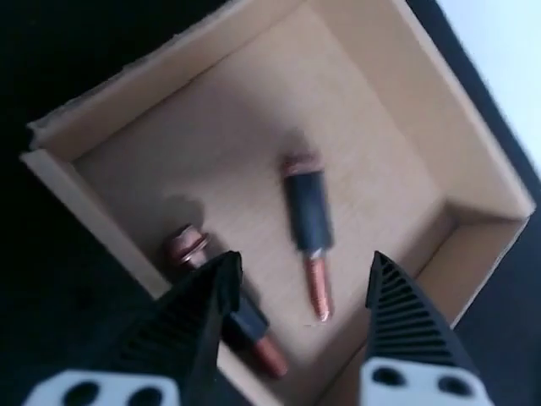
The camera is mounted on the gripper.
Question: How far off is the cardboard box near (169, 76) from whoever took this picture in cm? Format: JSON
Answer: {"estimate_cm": 16.5}

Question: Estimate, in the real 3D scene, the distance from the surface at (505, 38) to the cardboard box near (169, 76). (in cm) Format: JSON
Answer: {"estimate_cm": 20.6}

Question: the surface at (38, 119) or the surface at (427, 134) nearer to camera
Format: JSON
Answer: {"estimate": "surface at (38, 119)"}

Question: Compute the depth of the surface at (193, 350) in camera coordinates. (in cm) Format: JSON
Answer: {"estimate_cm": 8.8}

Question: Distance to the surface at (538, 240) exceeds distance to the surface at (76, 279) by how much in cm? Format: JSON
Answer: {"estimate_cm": 9.1}

